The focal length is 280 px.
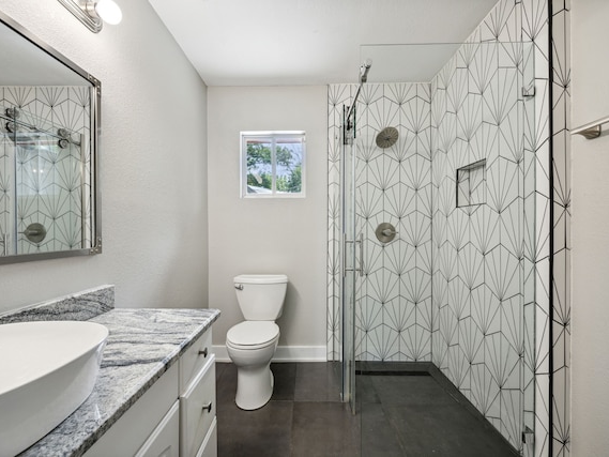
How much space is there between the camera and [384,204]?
1632mm

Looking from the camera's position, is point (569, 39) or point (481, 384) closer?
point (569, 39)

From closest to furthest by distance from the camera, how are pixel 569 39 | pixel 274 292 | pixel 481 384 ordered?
pixel 569 39
pixel 481 384
pixel 274 292

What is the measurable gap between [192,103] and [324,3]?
1.19m

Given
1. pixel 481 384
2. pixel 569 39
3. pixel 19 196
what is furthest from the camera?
pixel 481 384

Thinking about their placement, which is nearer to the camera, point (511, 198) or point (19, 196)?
point (19, 196)

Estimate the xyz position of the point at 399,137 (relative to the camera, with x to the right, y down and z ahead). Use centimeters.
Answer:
(56, -53, 164)

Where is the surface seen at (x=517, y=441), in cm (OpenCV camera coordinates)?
(105, 105, 138)

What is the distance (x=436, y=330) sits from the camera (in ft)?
5.65

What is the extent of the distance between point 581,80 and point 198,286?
257 cm

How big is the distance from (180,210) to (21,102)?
1.14m

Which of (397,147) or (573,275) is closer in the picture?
(573,275)

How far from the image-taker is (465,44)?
1.54 meters

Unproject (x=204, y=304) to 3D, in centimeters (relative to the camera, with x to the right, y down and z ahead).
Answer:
(-88, 67, 245)

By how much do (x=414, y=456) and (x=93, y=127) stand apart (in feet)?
6.95

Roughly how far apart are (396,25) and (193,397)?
2.23m

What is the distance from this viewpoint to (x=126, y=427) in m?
0.61

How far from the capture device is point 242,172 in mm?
2563

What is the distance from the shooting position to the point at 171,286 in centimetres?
183

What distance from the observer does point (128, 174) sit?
4.54 ft

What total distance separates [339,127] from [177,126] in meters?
1.25

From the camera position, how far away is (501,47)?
4.73 feet

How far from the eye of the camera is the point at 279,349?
2490 millimetres
